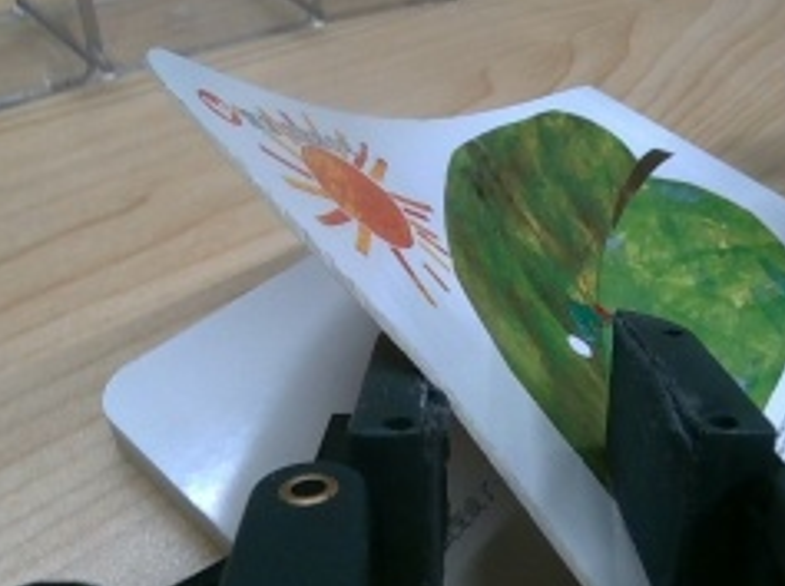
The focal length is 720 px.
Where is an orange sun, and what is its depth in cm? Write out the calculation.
Position in the image: (392, 216)
Edges: (299, 149), (449, 269)
Size in the image = sqrt((449 - 299)**2 + (269 - 149)**2) = 192 px
Real size ~ 2.9 cm
Distance from the camera = focal length * real size / size in the image = 720 * 2.9 / 192 = 10.9 cm
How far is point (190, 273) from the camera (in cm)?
17.4
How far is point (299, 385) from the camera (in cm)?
14.9
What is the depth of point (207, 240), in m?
0.182
